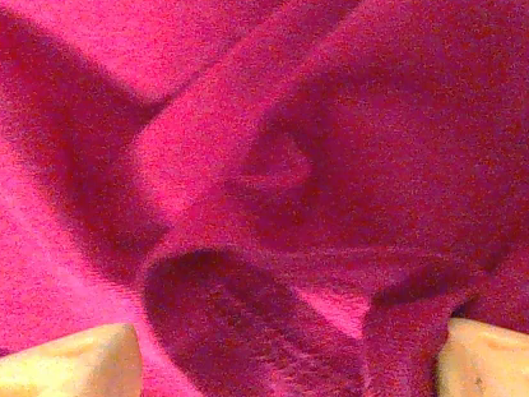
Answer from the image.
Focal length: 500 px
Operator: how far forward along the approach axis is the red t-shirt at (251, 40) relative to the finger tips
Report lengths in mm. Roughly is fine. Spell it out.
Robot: Sixty-one millimetres
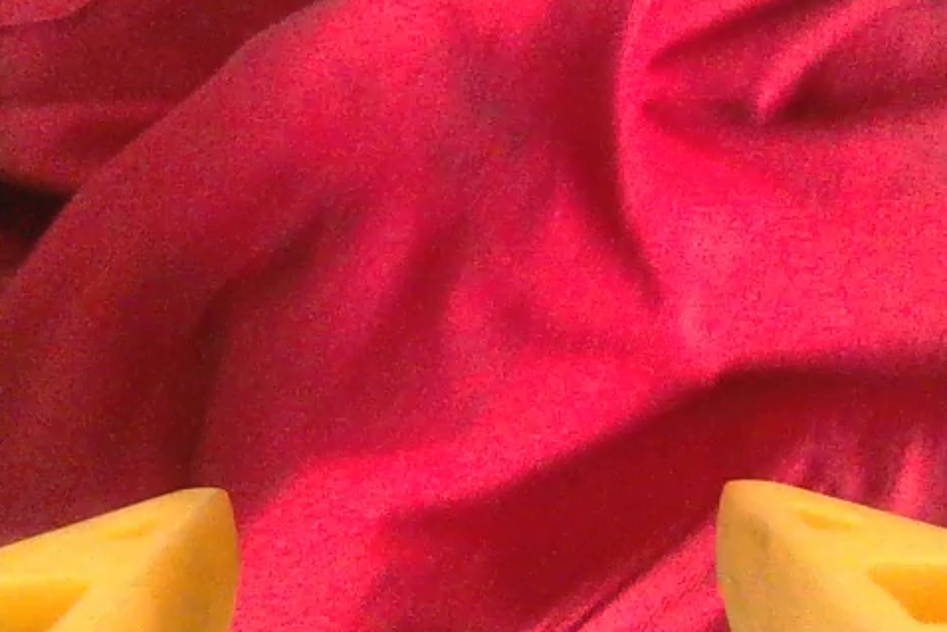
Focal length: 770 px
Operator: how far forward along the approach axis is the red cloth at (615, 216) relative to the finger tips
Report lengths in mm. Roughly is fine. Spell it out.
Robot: Sixty-five millimetres
